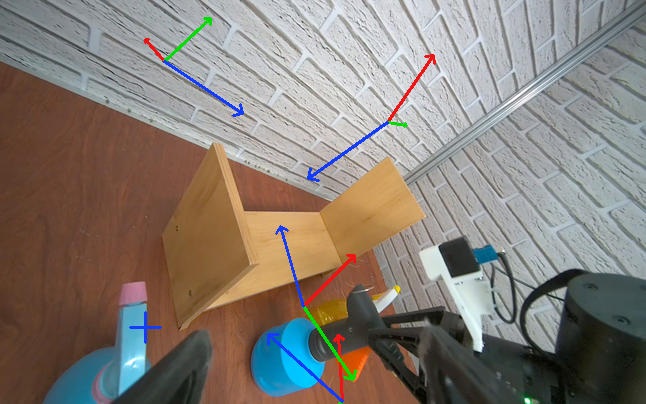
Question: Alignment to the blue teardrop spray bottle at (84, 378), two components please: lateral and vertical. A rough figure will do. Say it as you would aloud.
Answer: left: twenty centimetres / down: twelve centimetres

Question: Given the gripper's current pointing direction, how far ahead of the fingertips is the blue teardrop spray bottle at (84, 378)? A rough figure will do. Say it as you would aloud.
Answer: five centimetres

